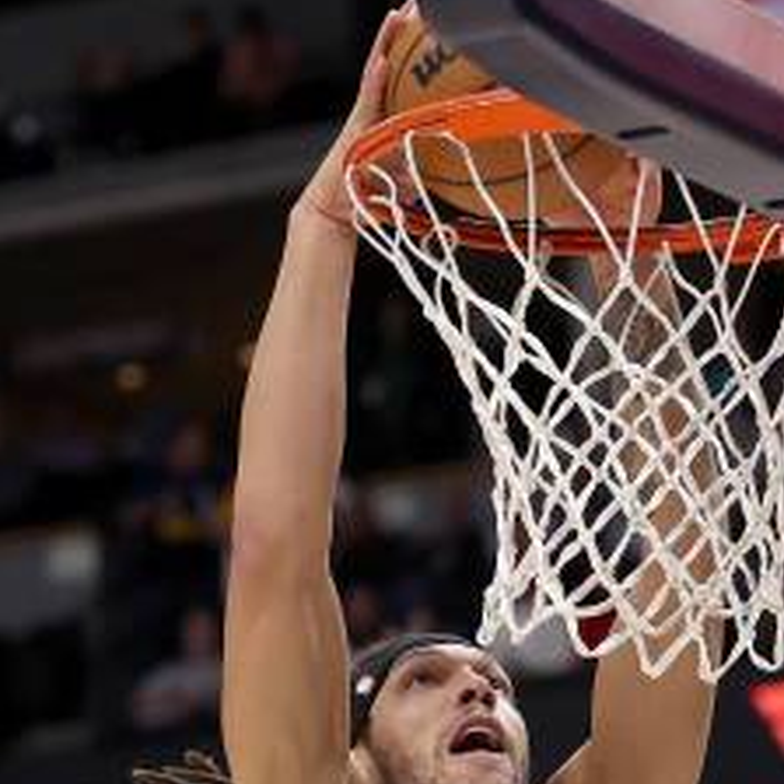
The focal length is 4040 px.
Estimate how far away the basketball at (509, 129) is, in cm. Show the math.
Endpoints: (390, 53), (630, 207)
Actual size ≈ 36.1 cm
Size in pixels = √((630 − 390)² + (207 − 53)²) = 285 px
Depth = focal length × actual size / size in pixels = 4040 × 36.1 / 285 = 511.7 cm
